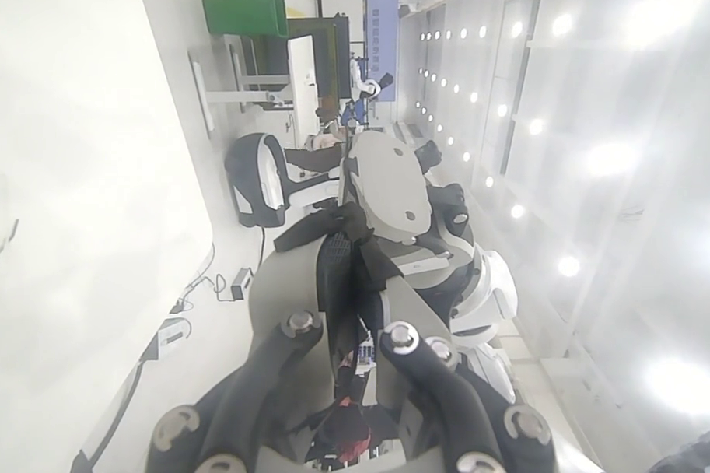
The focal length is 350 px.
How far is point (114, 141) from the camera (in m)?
0.503
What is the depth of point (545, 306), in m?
5.587
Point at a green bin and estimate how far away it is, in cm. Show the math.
Position in the image: (245, 15)
Edges: (206, 20), (285, 13)
Apparent size = √((285 − 206)² + (20 − 13)²) = 79 px
True size ≈ 50.0 cm
Distance = focal length × true size ÷ apparent size = 350 × 50.0 ÷ 79 = 221.5 cm
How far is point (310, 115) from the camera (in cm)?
225.8
